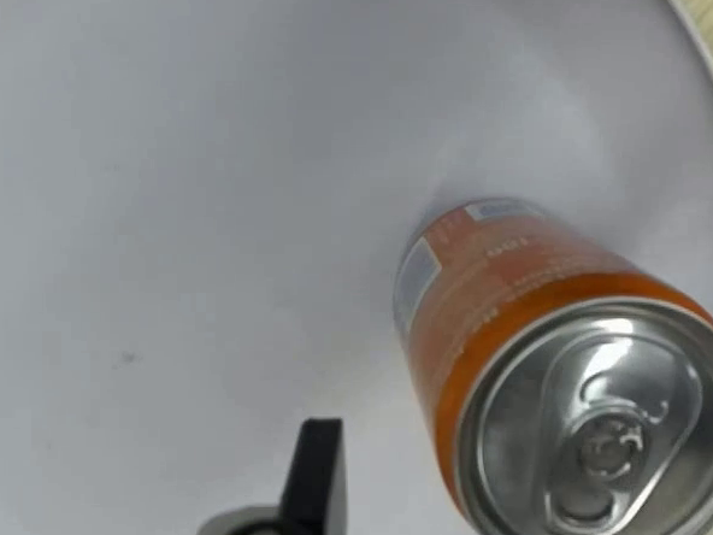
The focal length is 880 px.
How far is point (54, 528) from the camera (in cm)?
26.1
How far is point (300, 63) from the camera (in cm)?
22.7
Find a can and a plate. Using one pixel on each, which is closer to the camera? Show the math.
Can: pixel (467, 289), depth ≈ 17.2 cm
Plate: pixel (60, 228), depth ≈ 23.5 cm
Comparison: 17.2 < 23.5
Answer: can
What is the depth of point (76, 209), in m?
0.234
